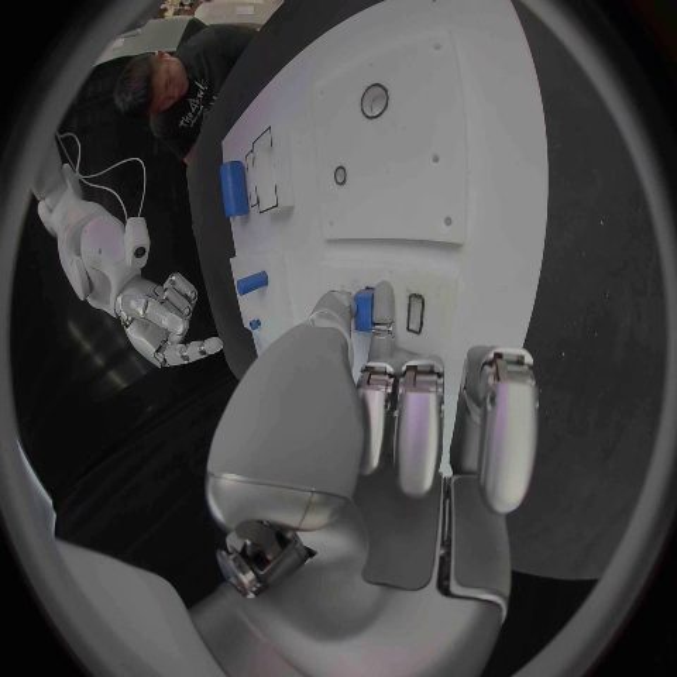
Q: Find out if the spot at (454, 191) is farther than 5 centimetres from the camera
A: yes
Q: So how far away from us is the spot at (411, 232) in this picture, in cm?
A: 11.5 centimetres
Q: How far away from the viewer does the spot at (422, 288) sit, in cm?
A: 12.5 centimetres
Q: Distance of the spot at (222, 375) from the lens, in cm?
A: 107.6 centimetres
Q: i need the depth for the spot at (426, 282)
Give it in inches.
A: 4.8 inches
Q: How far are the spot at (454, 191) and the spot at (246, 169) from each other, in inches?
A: 9.5 inches
